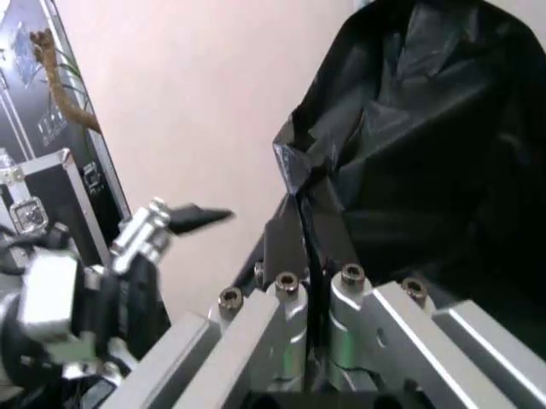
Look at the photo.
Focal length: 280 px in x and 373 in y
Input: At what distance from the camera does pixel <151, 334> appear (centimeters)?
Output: 23.0
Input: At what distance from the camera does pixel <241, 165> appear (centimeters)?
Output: 44.0
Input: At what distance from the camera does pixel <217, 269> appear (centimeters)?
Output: 54.0
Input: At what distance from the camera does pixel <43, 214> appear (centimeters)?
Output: 86.2
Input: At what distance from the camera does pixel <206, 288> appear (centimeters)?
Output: 57.8
